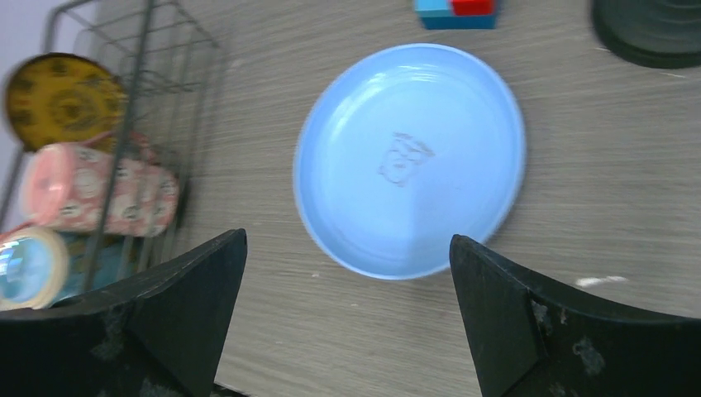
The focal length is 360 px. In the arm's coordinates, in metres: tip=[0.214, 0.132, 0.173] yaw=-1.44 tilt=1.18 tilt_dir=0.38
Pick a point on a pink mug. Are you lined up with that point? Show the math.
Pink mug: at (64, 184)
Going straight down, the gripper lands at: (453, 261)
Offset right in the image ≈ -0.329 m
Offset up in the image ≈ 0.073 m
Image right, in the arm's axes = (cos(yaw), sin(yaw)) = (cos(-1.44), sin(-1.44)) = (0.130, -0.991)
Image up, in the arm's axes = (-sin(yaw), cos(yaw)) = (0.991, 0.130)
Move = offset right × image right + offset up × image up = -0.329 × (0.130, -0.991) + 0.073 × (0.991, 0.130) = (0.030, 0.336) m
Goal = tip + move = (0.214, 0.132) + (0.030, 0.336) = (0.244, 0.468) m
Distance to move = √(0.030² + 0.336²) = 0.337 m
Lined up (within 0.02 m)? 0.337 ≥ 0.02, so no
